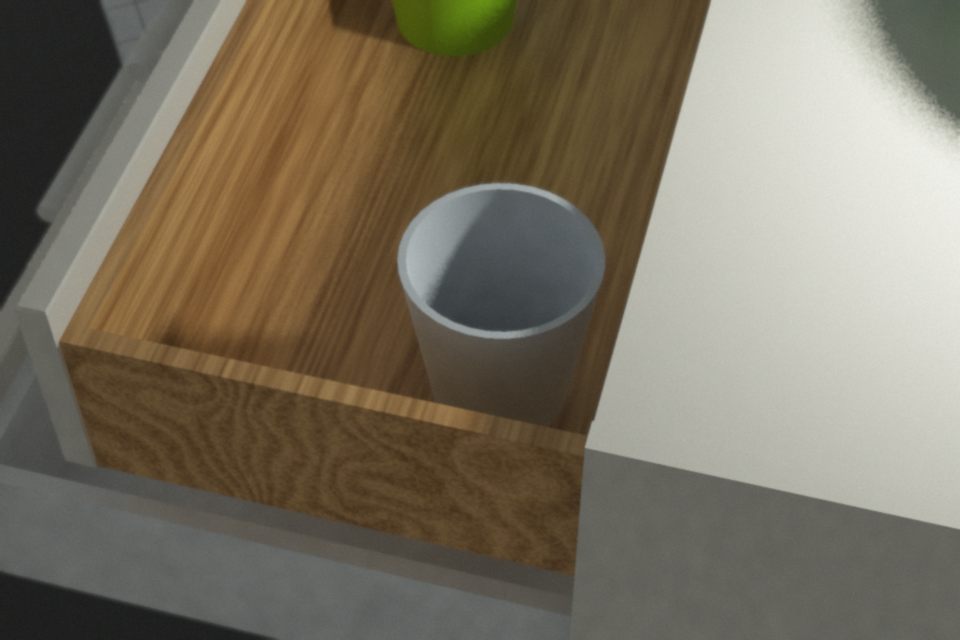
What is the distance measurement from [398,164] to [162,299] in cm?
13.7

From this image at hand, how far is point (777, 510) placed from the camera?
504 millimetres

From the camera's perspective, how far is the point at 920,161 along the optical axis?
0.584 m

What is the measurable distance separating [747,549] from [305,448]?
15.8 cm

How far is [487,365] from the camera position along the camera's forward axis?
58.1 centimetres

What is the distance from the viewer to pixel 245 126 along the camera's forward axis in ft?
2.266

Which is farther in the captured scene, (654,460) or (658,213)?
(658,213)

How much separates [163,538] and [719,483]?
0.835 feet

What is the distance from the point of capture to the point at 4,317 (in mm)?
691

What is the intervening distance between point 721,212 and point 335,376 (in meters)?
0.172

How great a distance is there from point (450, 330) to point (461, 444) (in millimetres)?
41

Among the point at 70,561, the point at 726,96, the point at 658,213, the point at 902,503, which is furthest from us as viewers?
the point at 70,561

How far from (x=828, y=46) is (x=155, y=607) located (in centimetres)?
35.9

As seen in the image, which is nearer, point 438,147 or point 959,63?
point 959,63

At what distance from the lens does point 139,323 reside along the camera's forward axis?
2.030 ft

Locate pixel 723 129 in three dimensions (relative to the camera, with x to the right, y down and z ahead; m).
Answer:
(0.087, -0.068, 0.594)

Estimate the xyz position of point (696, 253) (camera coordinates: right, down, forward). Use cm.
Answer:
(7.2, -2.2, 55.7)

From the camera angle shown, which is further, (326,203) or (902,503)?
(326,203)

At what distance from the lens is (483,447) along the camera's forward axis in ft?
1.810

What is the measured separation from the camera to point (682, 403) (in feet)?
1.696

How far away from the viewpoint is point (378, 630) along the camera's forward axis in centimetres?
66.9

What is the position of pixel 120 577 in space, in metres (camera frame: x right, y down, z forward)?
(-0.149, 0.107, 0.694)

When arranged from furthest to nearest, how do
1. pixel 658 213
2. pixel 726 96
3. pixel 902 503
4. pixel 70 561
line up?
pixel 70 561 > pixel 726 96 > pixel 658 213 > pixel 902 503
